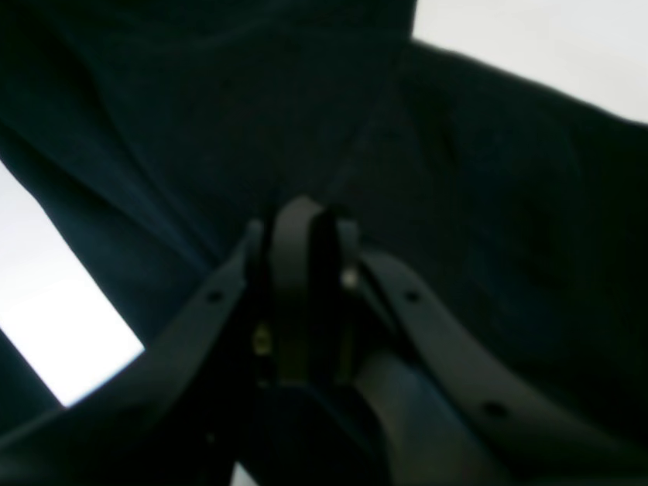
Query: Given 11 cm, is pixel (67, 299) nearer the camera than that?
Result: No
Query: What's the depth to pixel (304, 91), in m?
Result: 0.190
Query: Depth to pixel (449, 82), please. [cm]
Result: 17.7
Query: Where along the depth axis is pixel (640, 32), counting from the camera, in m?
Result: 0.167
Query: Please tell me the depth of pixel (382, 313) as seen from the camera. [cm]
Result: 8.3
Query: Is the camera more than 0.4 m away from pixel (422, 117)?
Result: No
